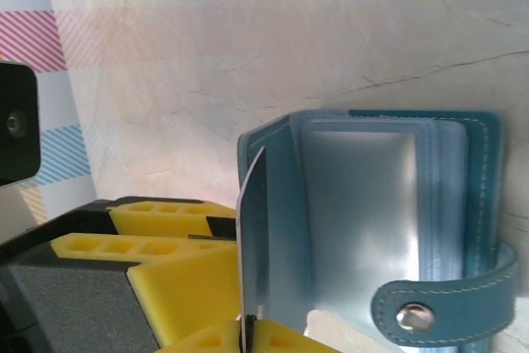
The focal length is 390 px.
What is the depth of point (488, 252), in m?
0.125
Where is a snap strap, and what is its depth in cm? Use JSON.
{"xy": [411, 316], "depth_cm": 11.0}
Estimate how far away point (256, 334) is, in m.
0.081
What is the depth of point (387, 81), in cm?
14.2
